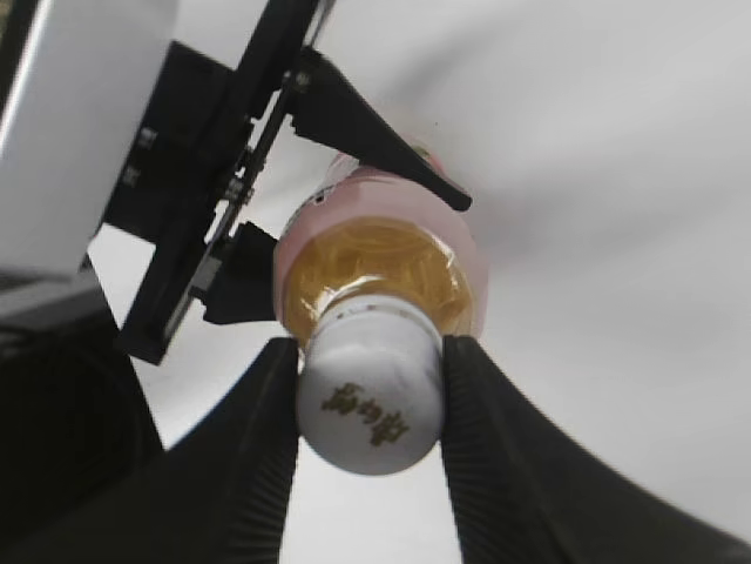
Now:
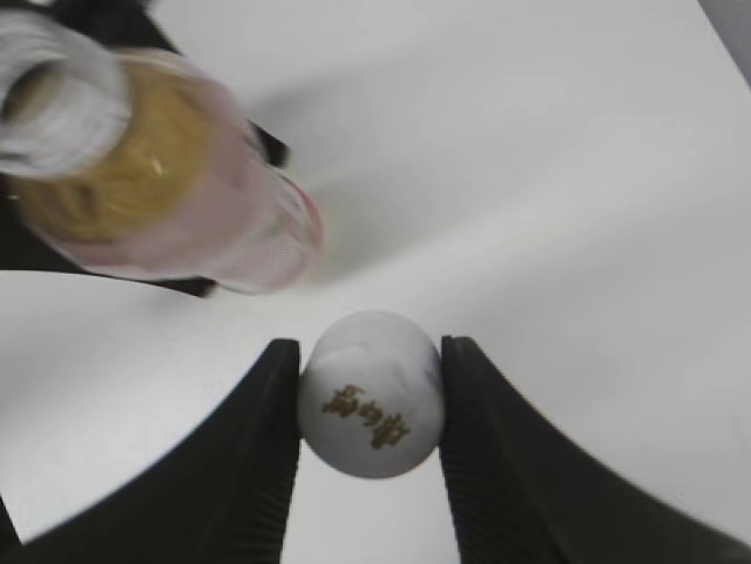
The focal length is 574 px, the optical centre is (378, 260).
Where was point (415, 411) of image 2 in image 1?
moved
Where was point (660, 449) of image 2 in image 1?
out of view
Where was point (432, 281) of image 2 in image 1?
[662, 204]
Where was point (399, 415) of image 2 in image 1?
moved
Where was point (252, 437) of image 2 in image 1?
on the gripper
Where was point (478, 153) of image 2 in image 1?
[703, 18]
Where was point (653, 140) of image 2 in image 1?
out of view
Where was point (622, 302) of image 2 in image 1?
out of view
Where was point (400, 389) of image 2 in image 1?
moved
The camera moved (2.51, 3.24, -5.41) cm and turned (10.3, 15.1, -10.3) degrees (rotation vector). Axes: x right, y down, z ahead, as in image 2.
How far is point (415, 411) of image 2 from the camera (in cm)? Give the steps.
In image 1: it moved, so can't triangulate
Depth by eye ≈ 10.4 cm
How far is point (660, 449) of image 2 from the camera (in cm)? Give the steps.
In image 1: out of view, so can't triangulate
Depth by eye ≈ 36.1 cm
